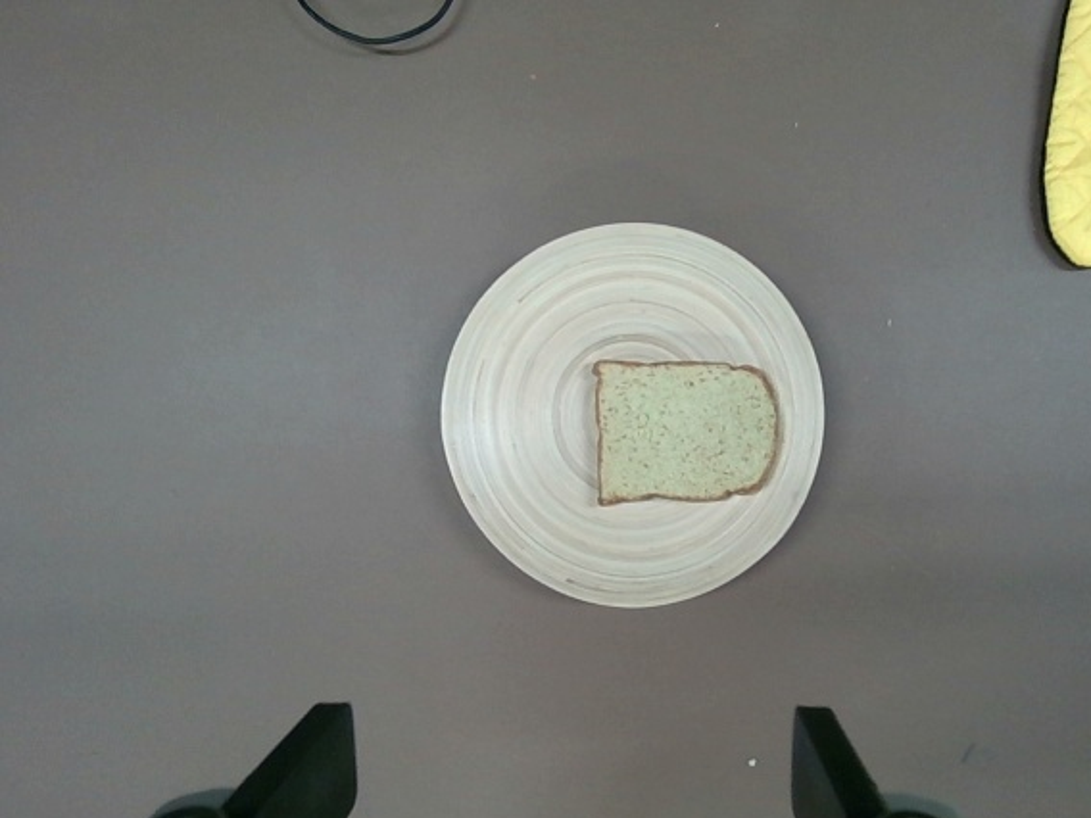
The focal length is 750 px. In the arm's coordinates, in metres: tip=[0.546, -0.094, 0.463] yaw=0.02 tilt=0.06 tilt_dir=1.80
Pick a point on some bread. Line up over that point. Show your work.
Bread: at (688, 431)
Going straight down, the gripper lands at: (616, 527)
Error right in the image ≈ 0.059 m
Error up in the image ≈ 0.079 m
Image right, in the arm's axes = (cos(yaw), sin(yaw)) = (cos(0.02), sin(0.02)) = (1.000, 0.020)
Image up, in the arm's axes = (-sin(yaw), cos(yaw)) = (-0.020, 1.000)
Move = error right × image right + error up × image up = 0.059 × (1.000, 0.020) + 0.079 × (-0.020, 1.000) = (0.057, 0.080) m
New position = tip + move = (0.546, -0.094) + (0.057, 0.080) = (0.603, -0.014) m
Distance to move = √(0.057² + 0.080²) = 0.098 m
Already lined up (within 0.02 m)? 0.098 ≥ 0.02, so no
